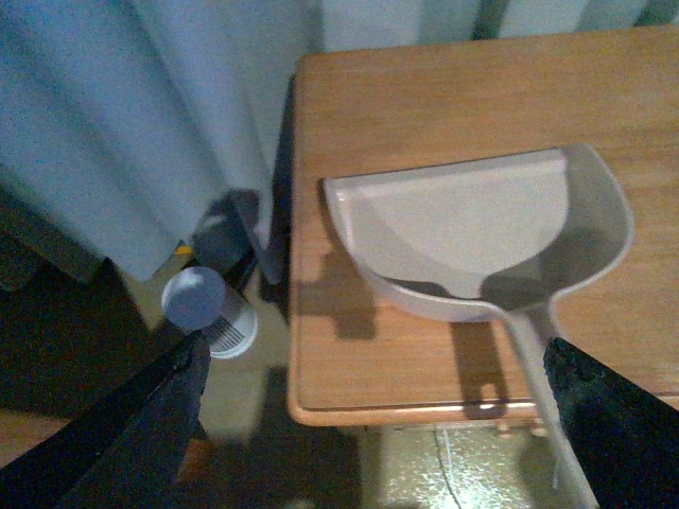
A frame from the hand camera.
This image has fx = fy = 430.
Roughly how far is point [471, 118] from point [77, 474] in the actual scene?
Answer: 429 mm
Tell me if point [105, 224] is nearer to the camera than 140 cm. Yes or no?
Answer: yes
